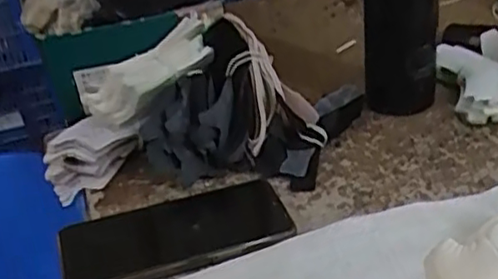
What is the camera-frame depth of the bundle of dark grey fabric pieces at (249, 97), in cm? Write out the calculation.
Edge pixels: (159, 95), (314, 188)
True size parallel to the image plane ≈ 15.2 cm
Apparent size = √((314 − 159)² + (188 − 95)²) = 181 px
Focal length ≈ 660 px
Depth = focal length × true size / apparent size = 660 × 15.2 / 181 = 55.4 cm
